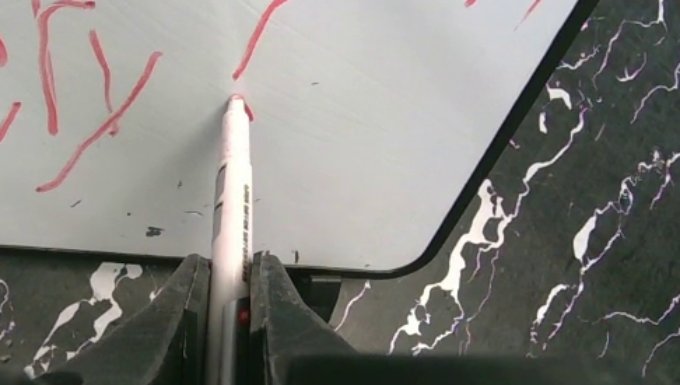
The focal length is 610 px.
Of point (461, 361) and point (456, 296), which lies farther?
point (456, 296)

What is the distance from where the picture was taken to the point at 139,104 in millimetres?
180

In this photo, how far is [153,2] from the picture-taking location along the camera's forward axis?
15.8 cm

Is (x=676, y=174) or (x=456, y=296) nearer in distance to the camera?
(x=456, y=296)

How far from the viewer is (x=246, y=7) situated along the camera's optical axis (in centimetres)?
16.4

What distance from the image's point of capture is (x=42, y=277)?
239mm

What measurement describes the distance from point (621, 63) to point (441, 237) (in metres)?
0.190

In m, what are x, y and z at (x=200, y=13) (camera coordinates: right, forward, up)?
(-0.038, 0.163, 0.049)

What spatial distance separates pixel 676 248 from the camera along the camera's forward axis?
0.354 meters

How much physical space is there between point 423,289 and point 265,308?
201mm

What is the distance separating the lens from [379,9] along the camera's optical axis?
0.173 m

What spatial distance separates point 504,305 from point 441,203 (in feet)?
0.334

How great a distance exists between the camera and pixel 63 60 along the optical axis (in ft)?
0.543

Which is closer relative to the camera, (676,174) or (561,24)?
(561,24)

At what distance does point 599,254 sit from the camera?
33.6 cm

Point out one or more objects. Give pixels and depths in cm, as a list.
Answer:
- whiteboard (395, 133): 20.7 cm
- white marker (230, 198): 15.4 cm

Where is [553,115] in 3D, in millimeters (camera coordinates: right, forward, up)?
(113, 342, 41)

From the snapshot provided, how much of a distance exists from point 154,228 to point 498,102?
0.128 metres
